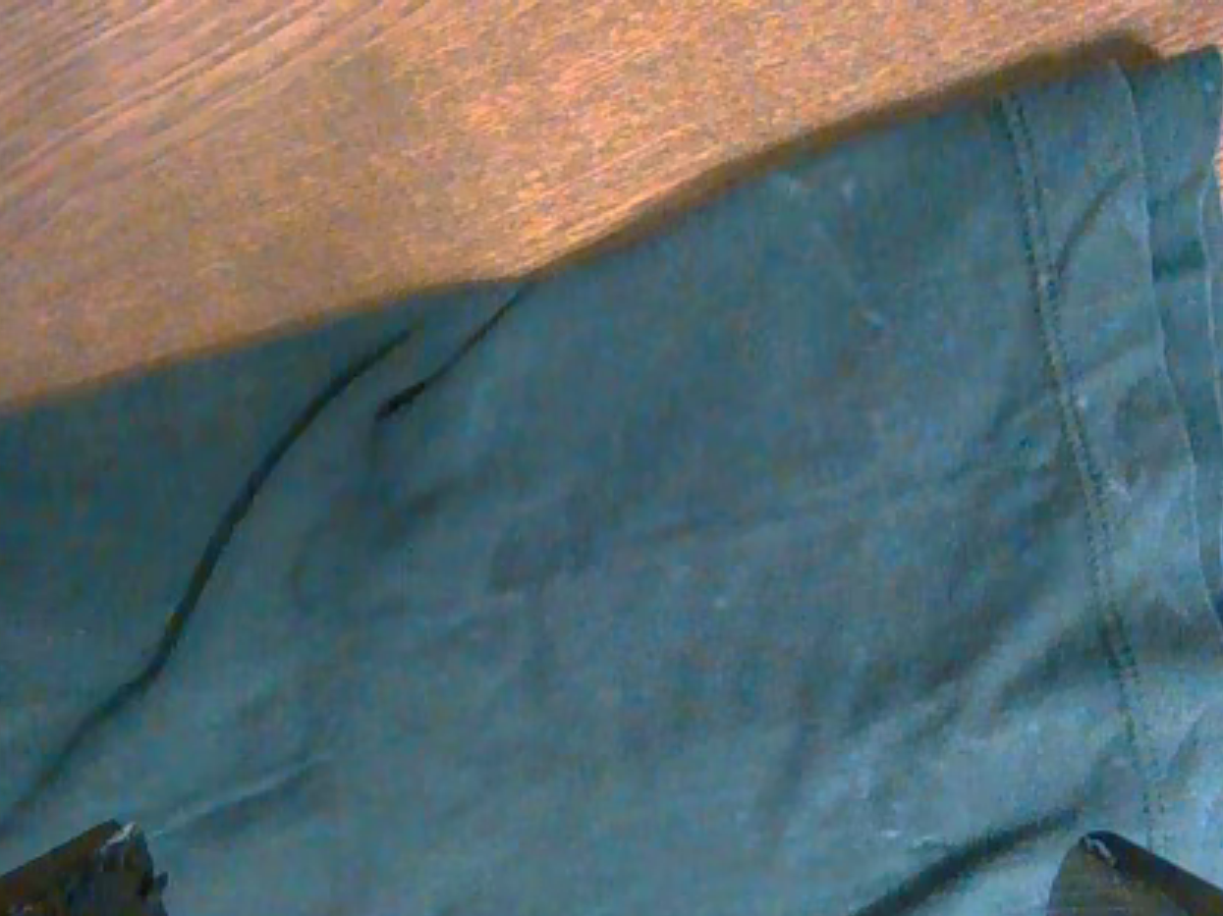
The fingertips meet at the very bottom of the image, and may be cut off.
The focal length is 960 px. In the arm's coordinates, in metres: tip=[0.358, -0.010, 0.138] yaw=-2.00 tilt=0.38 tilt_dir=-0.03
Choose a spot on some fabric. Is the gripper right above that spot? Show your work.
Fabric: at (617, 617)
Going straight down, the gripper lands at: (697, 620)
Error right in the picture: about -0.021 m
Error up in the picture: about -0.001 m
Picture right, in the arm's axes = (cos(yaw), sin(yaw)) = (cos(-2.00), sin(-2.00)) = (-0.416, -0.909)
Picture up, in the arm's axes = (-sin(yaw), cos(yaw)) = (0.909, -0.416)
Move = error right * picture right + error up * picture up = -0.021 * (-0.416, -0.909) + (-0.001) * (0.909, -0.416) = (0.008, 0.020) m
Target = tip + move = (0.358, -0.010) + (0.008, 0.020) = (0.366, 0.010) m
Distance to move = sqrt(0.008^2 + 0.020^2) = 0.022 m
Lined up (within 0.02 m)? 0.022 >= 0.02, so no
